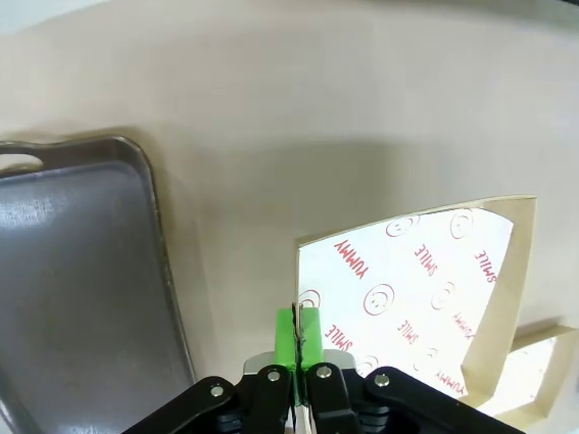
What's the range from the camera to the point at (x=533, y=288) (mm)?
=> 303mm
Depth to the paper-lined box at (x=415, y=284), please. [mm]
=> 176mm
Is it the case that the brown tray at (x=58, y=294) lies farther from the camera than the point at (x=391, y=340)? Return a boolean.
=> true
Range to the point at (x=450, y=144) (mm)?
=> 261mm
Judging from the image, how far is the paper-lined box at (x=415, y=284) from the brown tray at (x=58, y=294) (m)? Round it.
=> 0.29m
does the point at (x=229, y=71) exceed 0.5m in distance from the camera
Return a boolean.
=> false
